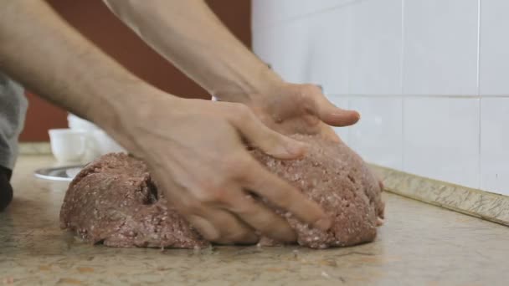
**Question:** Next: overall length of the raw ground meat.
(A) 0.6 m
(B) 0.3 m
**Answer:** B

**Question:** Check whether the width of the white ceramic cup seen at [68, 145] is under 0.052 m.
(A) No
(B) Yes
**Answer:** A

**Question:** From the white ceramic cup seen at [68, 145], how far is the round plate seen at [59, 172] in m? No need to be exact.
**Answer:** 0.2 m

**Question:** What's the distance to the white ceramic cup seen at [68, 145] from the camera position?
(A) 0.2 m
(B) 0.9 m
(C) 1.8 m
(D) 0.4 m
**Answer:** C

